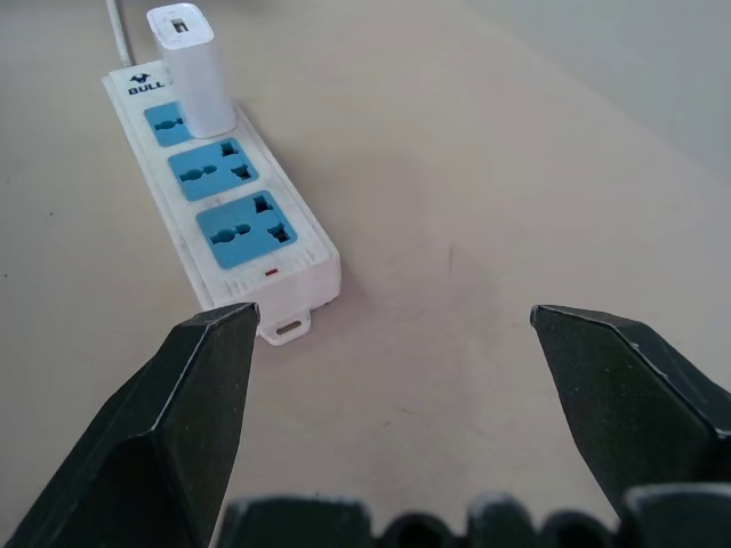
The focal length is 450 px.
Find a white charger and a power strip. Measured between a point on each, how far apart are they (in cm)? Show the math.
White charger: at (181, 29), depth ≈ 19.3 cm
Power strip: at (249, 242), depth ≈ 18.8 cm
Gap across the image ≈ 9.8 cm
Depth gap = 19.3 − 18.8 = 0.5 cm
Distance = √(gap across the image² + depth gap²) = √(9.8² + 0.5²) = 9.8 cm
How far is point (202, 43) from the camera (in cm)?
19.0
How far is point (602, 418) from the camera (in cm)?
7.8
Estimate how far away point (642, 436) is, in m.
0.068
